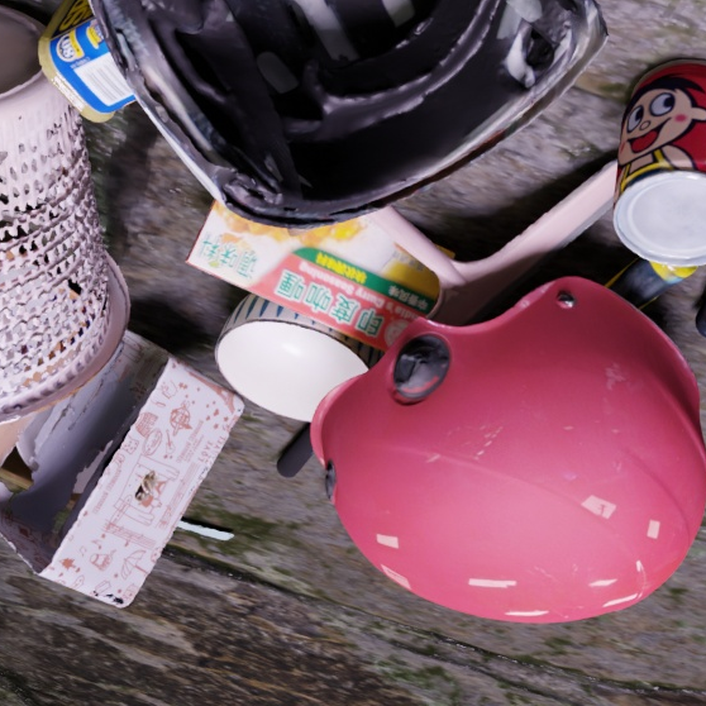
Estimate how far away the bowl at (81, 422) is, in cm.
95.3
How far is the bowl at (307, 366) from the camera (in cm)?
81.5
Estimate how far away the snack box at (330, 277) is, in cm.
74.1
